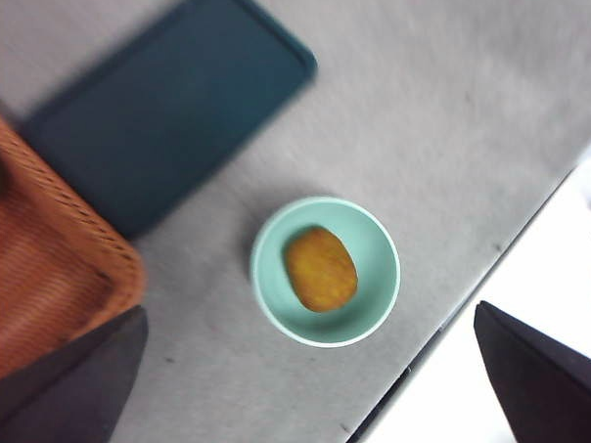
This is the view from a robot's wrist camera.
What left/right and up/down correction puts the bowl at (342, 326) dead ahead of the jaws? -> Right: 2.4 centimeters and down: 15.1 centimeters
how far do I still have to push forward to be even with the basket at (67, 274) -> About 23.5 centimeters
how far left-right is the basket relative to the hand -> Left: 21.2 centimeters
Question for the scene: gripper goes 30 centimeters ahead in its facing direction — is the bowl still beyond it? -> No
